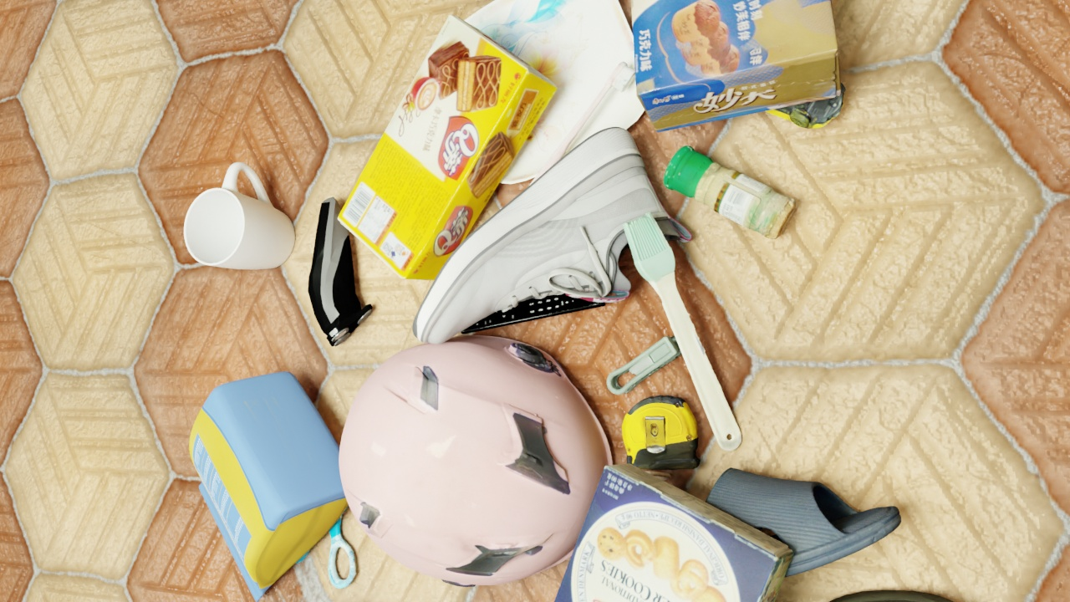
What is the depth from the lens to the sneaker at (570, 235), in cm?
68.3
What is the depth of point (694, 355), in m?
0.650
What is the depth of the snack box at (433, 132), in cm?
74.2
